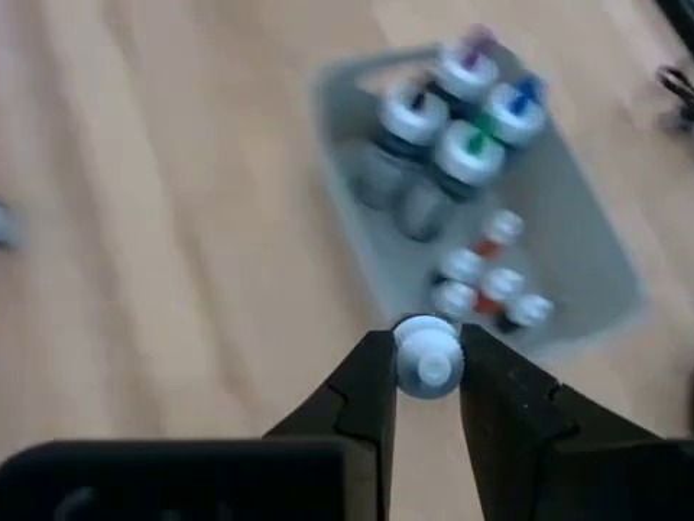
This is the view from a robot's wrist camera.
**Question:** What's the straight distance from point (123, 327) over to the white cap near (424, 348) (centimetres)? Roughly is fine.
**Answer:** 24 centimetres

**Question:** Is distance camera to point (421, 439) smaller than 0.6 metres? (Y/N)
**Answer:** Y

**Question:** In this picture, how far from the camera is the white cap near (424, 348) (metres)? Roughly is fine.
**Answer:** 0.09 metres

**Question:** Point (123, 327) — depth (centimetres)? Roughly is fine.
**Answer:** 28 centimetres

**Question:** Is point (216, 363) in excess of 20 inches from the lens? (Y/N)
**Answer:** N

